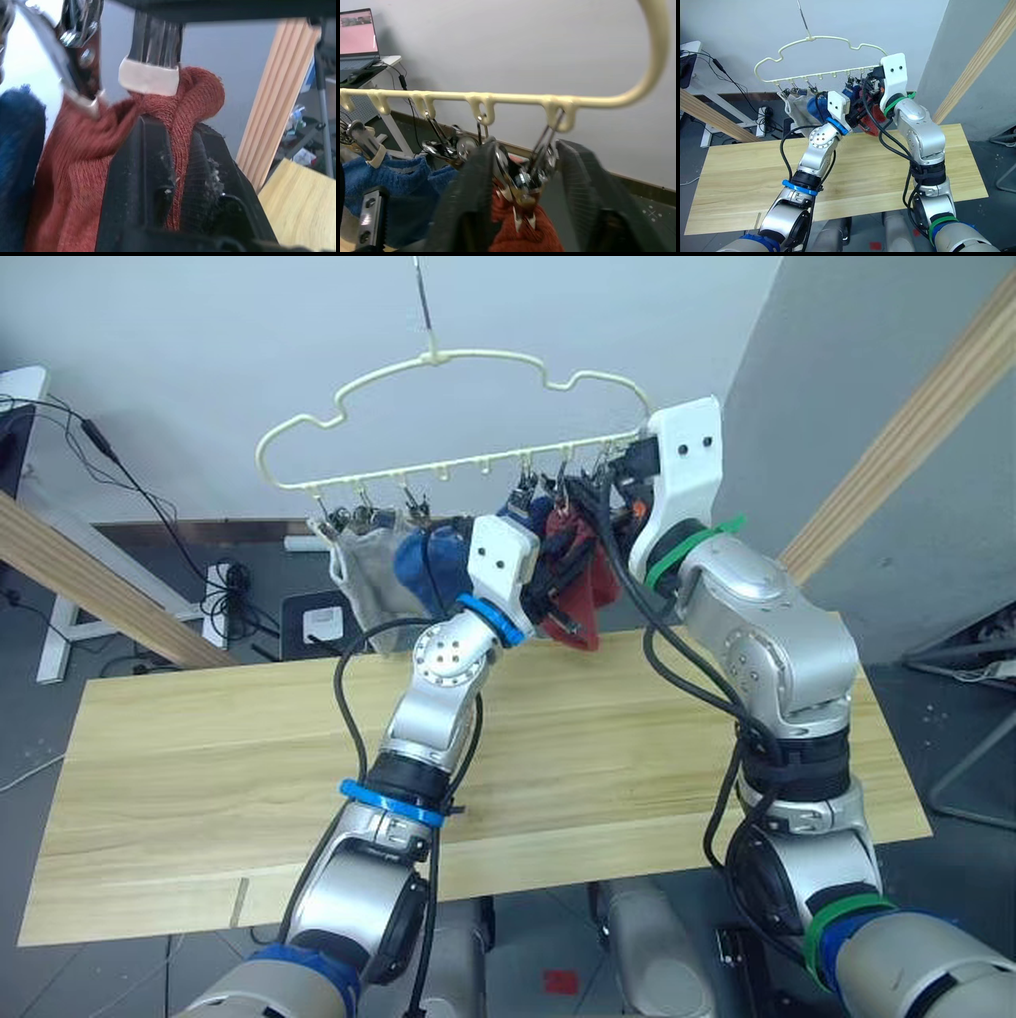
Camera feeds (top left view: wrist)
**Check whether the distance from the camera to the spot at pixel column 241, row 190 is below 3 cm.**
No

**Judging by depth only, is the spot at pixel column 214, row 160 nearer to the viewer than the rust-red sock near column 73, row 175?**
Yes

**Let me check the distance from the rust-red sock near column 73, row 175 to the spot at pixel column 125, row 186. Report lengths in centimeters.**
I'd say 4.5 cm.

